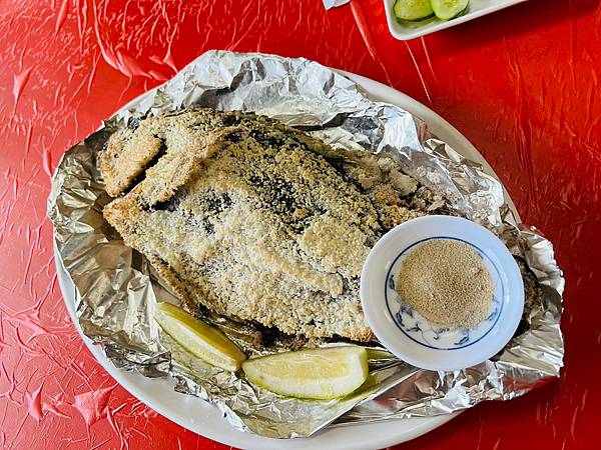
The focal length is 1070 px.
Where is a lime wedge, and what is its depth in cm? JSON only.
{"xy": [311, 372], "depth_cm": 63.6}
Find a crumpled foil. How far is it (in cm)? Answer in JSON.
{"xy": [341, 127], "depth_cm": 69.2}
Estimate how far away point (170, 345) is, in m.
0.659
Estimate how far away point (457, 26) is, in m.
0.717
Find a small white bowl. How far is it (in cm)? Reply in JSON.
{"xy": [419, 328], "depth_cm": 60.1}
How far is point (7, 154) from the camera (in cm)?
76.9
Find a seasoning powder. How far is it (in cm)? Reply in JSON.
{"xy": [447, 283], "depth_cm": 59.8}
